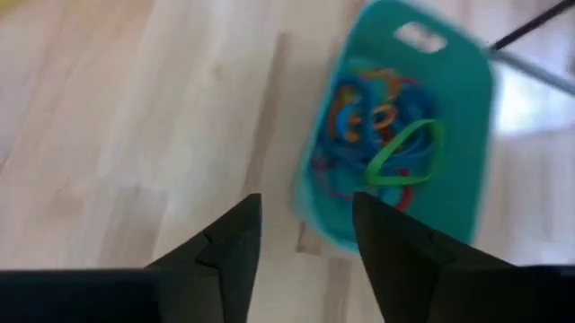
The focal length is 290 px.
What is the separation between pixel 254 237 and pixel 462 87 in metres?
0.196

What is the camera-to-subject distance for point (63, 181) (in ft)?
0.543

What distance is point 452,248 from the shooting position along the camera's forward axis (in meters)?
0.067

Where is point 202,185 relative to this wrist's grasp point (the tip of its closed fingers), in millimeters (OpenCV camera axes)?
(-63, -3, 77)

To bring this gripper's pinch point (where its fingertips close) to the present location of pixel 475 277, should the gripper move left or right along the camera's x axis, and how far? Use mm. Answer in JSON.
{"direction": "right", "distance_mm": 22}

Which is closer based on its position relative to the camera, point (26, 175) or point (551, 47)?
point (26, 175)

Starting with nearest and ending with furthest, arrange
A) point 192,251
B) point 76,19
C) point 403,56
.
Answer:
point 192,251 < point 76,19 < point 403,56

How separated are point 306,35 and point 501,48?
0.665 ft

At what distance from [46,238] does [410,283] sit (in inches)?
7.27

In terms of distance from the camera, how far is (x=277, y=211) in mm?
196

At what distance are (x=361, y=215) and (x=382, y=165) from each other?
4.43 inches

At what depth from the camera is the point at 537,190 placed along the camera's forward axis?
0.265 meters

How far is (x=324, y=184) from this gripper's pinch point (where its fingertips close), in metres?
0.095

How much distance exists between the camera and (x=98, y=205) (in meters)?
0.168

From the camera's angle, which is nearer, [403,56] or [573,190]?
[403,56]

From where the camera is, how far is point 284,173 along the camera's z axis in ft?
0.663

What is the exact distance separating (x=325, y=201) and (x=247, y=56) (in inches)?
4.57

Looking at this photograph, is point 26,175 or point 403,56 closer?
point 26,175

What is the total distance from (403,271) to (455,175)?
14.7 centimetres

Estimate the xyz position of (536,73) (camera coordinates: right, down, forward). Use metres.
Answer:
(0.252, -0.088, 0.291)

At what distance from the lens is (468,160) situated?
0.188 meters

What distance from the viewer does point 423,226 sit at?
78 mm

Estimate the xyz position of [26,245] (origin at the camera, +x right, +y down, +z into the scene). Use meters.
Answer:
(-0.139, 0.045, 0.156)

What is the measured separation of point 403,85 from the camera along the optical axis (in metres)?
0.226

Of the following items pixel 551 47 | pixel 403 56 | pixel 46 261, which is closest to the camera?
pixel 46 261

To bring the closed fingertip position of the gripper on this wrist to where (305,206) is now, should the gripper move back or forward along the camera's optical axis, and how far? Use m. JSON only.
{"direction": "forward", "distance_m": 0.093}

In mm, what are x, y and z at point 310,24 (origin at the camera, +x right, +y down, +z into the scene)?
(19, -106, 227)
